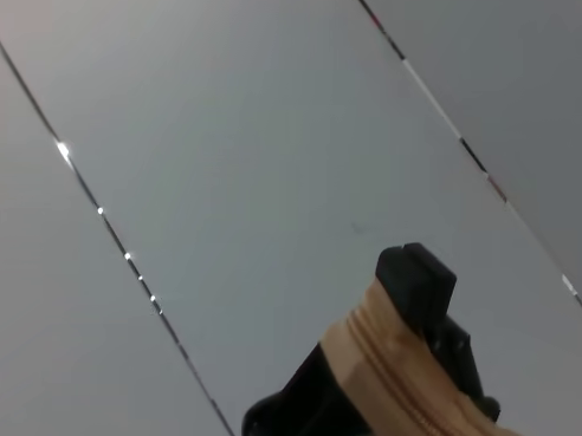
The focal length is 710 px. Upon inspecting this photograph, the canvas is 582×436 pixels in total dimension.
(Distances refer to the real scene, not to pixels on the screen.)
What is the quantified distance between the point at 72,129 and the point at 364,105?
344 mm

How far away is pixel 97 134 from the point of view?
32.61 inches

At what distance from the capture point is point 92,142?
826mm

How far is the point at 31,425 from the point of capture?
2.466ft

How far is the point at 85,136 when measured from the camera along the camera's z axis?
2.713 ft

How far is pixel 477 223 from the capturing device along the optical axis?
0.833 metres

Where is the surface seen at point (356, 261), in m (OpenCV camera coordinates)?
(0.075, 0.050, 0.814)

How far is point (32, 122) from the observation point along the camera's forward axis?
826mm

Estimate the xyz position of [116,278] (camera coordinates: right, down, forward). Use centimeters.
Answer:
(-19.2, 6.7, 79.2)

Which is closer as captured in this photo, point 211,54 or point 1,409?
point 1,409

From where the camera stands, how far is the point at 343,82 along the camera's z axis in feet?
2.833

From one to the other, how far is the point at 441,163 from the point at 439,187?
0.029 meters

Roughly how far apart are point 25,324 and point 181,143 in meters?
0.262

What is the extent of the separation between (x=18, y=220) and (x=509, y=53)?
58.2 centimetres

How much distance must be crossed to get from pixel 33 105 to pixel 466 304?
0.545 meters

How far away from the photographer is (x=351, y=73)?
0.866 m

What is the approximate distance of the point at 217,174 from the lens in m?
0.827

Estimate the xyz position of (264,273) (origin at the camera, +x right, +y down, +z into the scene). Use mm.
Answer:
(-30, 63, 804)

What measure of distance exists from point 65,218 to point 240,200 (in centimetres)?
19.6
